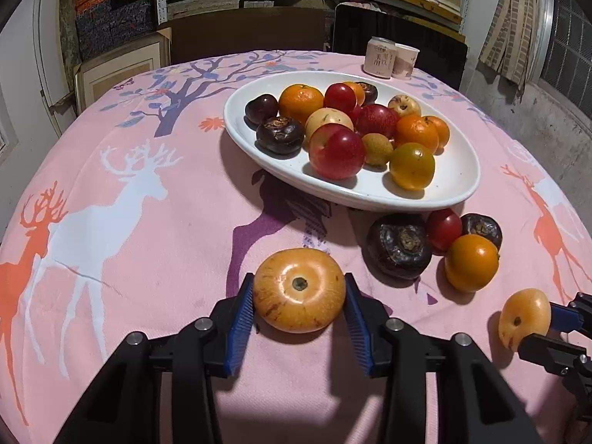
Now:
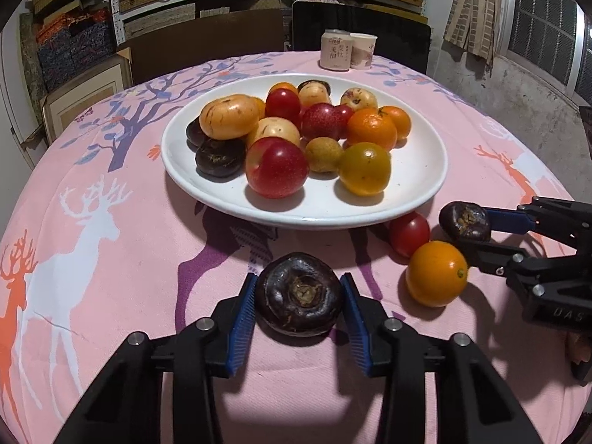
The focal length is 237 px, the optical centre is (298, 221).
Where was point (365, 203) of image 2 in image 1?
[409, 195]
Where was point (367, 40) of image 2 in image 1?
[410, 52]
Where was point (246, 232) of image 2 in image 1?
[302, 206]
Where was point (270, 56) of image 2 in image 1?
[315, 54]
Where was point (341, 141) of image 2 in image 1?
[390, 140]
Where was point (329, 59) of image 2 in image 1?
[373, 65]
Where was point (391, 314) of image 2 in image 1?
[427, 296]
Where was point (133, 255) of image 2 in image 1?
[182, 215]
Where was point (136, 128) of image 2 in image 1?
[184, 101]
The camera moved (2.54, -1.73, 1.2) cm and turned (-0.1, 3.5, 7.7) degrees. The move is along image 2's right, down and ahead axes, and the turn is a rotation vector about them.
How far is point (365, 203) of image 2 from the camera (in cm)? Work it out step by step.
In image 1: (409, 195)
Lens distortion: too large to triangulate
Estimated depth: about 16.0 cm
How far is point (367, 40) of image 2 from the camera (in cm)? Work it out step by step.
In image 1: (410, 52)
Lens distortion: too large to triangulate
Estimated depth: about 38.1 cm
